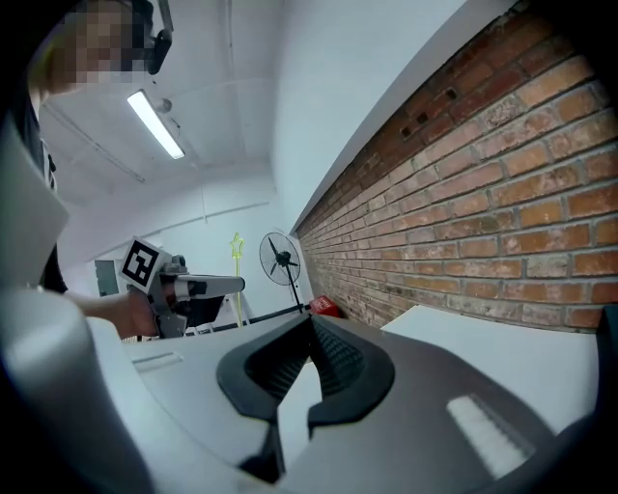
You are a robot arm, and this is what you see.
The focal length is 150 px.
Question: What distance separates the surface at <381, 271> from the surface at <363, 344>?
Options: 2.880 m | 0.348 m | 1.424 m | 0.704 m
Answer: 0.704 m

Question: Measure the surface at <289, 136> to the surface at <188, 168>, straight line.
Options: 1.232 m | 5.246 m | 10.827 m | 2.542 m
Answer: 2.542 m

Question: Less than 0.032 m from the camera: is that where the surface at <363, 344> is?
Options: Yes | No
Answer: No

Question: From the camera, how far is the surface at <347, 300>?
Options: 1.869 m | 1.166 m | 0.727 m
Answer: 1.166 m

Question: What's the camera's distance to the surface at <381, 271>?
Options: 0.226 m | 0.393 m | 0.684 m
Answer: 0.684 m

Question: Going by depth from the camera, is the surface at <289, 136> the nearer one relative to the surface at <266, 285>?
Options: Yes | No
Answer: Yes

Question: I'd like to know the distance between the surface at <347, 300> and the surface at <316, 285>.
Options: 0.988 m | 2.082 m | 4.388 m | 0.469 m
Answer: 0.988 m

